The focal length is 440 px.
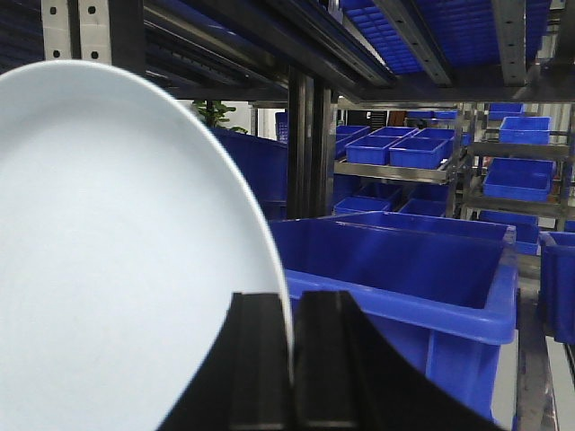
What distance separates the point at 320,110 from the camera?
1025mm

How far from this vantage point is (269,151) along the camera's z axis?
1.084 metres

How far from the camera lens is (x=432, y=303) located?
0.915ft

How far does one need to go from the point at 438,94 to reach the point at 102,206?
1024 mm

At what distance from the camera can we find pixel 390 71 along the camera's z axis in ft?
3.457

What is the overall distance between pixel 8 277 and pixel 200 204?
83 mm

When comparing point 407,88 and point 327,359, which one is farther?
point 407,88

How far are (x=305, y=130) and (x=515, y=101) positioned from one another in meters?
0.466

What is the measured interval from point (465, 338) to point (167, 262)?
0.206m

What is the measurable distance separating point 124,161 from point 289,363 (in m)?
0.096

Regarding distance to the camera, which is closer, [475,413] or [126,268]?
[475,413]

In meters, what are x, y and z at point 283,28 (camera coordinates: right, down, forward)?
(-0.012, -0.282, 0.743)

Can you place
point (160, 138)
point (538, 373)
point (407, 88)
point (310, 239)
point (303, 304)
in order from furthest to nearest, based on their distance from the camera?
point (407, 88), point (310, 239), point (538, 373), point (160, 138), point (303, 304)

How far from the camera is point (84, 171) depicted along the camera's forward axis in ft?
0.519

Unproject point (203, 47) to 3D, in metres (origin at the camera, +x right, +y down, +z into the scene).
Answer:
(-0.164, -0.284, 0.843)

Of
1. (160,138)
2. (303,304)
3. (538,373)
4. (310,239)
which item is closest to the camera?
(303,304)

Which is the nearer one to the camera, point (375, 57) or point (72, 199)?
point (72, 199)

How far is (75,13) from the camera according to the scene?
0.522m

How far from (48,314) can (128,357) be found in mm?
36

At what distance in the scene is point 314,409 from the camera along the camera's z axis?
0.247 feet

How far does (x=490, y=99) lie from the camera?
101.4cm

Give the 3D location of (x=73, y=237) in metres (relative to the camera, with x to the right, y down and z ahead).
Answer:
(-0.079, 0.014, 0.162)

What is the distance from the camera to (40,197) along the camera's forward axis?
6.43 inches
